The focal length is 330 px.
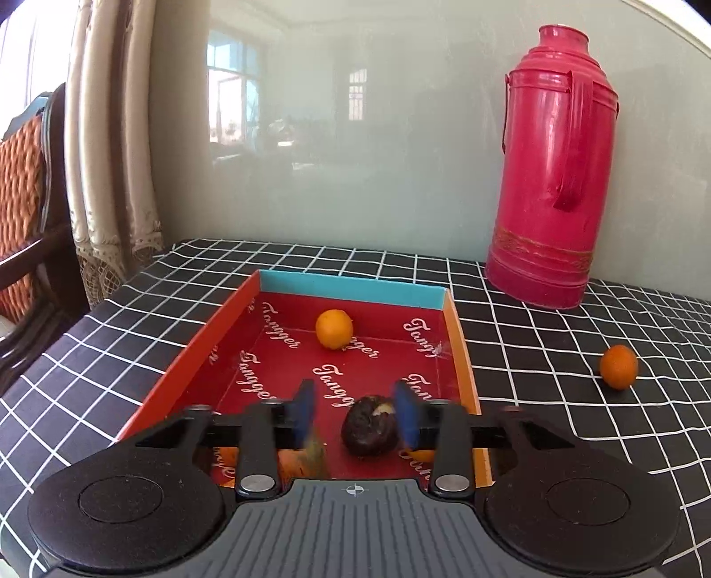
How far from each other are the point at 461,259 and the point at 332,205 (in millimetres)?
219

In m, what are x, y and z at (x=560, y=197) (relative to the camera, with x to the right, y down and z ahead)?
(0.221, -0.115, 0.292)

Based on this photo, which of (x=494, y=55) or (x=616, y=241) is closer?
(x=494, y=55)

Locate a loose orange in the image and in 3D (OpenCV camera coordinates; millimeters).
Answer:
(619,367), at (231, 54, 217)

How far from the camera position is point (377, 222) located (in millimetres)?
500

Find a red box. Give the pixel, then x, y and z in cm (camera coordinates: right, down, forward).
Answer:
[462, 351], at (6.7, 2.9, 19.7)

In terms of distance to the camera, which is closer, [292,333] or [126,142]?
[292,333]

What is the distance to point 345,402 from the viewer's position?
0.23 m

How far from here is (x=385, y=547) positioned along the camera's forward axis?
0.143 feet

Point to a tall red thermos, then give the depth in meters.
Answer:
(551,174), 0.289 meters

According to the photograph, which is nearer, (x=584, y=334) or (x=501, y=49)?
(x=584, y=334)

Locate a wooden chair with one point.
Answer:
[27, 214]

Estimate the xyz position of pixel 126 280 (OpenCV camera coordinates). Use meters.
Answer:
(-0.404, -0.044, 0.490)

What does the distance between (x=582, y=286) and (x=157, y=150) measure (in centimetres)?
73.1

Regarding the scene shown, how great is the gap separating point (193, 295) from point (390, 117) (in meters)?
0.36

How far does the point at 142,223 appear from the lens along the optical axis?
483mm

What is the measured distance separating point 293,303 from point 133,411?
0.17m

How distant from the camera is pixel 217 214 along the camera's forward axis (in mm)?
539

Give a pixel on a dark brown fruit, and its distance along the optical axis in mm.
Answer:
(369, 425), 179 mm

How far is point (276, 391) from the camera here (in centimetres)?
23.4

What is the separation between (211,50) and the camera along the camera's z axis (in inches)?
15.85

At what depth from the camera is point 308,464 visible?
155mm
